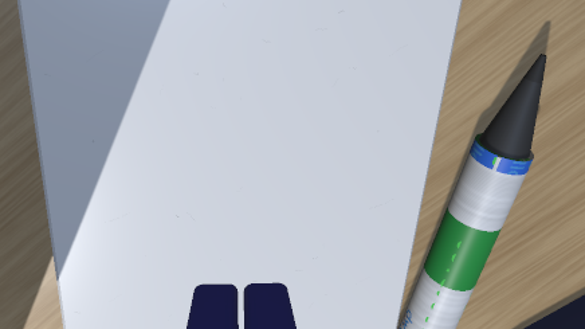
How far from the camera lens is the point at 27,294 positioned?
0.219 m

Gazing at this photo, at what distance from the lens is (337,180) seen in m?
0.170

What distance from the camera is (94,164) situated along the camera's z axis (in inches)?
6.05

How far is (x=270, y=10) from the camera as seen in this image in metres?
0.144

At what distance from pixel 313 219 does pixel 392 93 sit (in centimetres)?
3.9

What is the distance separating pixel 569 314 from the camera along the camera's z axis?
0.269m

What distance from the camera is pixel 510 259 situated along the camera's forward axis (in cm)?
25.5

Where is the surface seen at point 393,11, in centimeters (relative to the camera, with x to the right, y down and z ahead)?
(2.3, -3.4, 15.0)

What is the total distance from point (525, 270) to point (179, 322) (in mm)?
142

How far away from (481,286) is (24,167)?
0.565 ft

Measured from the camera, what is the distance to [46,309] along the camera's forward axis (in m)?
0.223

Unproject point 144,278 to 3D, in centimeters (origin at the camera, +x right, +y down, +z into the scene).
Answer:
(-4.0, 3.0, 17.4)

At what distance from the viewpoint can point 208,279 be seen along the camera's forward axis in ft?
0.584

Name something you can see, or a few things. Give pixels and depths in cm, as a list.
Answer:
- marker (463, 241): 22.2 cm
- box (232, 129): 15.7 cm
